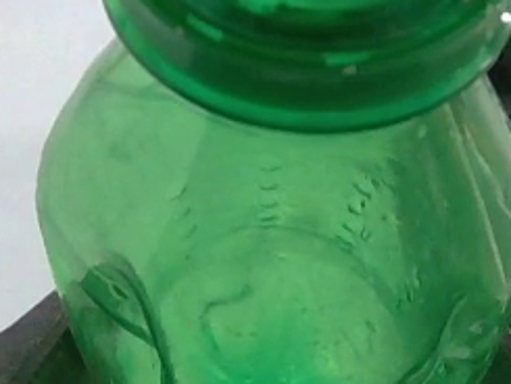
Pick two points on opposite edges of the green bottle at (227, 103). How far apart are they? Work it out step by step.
Real size ≈ 4.9 cm
Edges: (74, 96), (503, 118)
Size in the image = √((503 − 74)² + (118 − 96)²) = 430 px
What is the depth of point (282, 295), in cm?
8.3
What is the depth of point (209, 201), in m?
0.081
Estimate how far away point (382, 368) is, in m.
0.088
